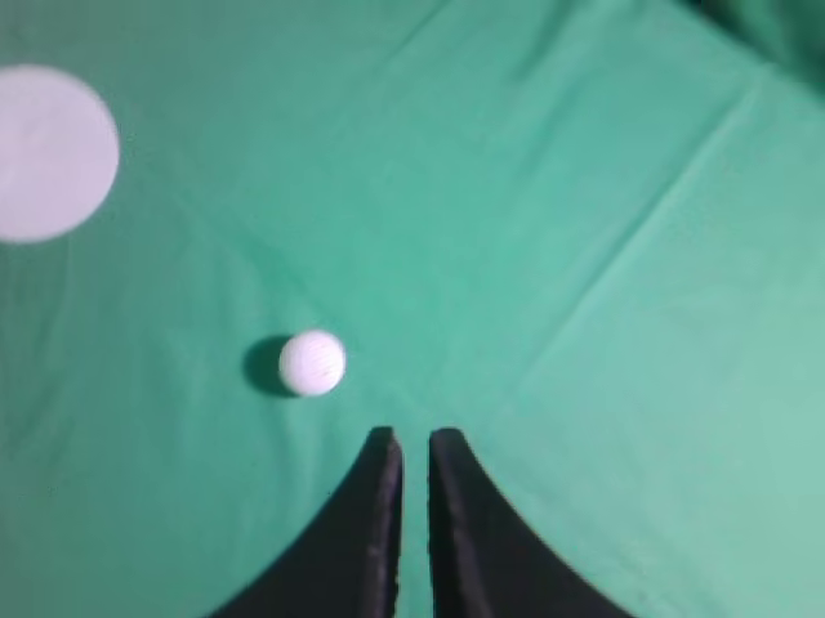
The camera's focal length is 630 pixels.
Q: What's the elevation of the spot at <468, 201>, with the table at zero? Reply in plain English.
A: The spot at <468, 201> is 0.0 centimetres above the table.
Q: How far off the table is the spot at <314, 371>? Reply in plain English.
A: Relative to the table, the height of the spot at <314, 371> is 3.6 centimetres.
